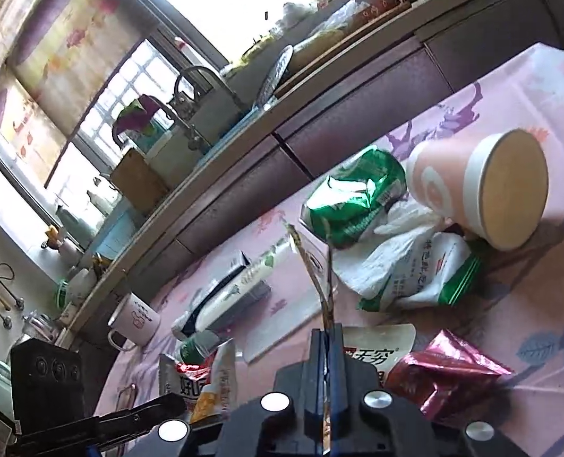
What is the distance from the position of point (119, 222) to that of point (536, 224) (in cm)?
142.3

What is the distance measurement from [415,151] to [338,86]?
1.586ft

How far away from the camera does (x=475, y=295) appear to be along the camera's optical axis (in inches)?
6.84

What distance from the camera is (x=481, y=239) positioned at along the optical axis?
0.181 m

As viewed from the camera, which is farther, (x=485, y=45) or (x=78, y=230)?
(x=78, y=230)

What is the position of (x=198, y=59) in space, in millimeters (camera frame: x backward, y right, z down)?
(-1121, -339, -660)

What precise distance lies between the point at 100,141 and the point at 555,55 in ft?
5.777

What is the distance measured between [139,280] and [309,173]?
61.2 centimetres

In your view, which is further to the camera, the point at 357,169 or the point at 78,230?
the point at 78,230

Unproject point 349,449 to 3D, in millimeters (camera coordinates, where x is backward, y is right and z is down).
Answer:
(-63, 15, 52)

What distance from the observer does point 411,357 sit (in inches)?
5.77

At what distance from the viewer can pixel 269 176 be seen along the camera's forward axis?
2.422ft

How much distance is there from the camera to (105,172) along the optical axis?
1.396 metres

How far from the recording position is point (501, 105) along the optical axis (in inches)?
11.30

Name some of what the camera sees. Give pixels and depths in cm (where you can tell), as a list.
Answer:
- white-green bag (420, 272): 20.3 cm
- paper cup (489, 187): 14.4 cm
- crushed green can (356, 198): 28.5 cm
- magenta foil wrapper (452, 372): 12.9 cm
- gold wrapper (319, 277)

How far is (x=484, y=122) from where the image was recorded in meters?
0.290

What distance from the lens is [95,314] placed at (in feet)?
3.442

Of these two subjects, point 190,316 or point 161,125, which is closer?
point 190,316
